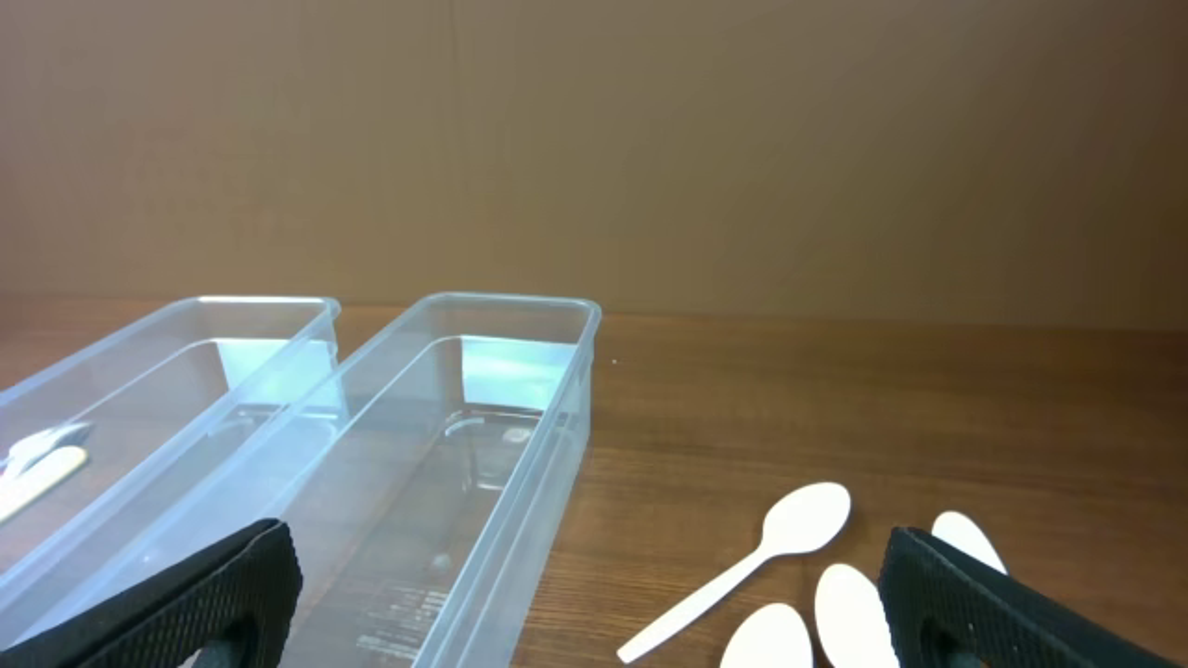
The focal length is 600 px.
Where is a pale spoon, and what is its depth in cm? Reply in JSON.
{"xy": [769, 641], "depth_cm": 28.2}
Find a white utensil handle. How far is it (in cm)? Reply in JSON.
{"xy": [698, 602], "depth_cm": 30.7}
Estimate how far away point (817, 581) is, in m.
0.32
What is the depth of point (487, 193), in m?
0.59
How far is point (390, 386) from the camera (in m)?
0.39
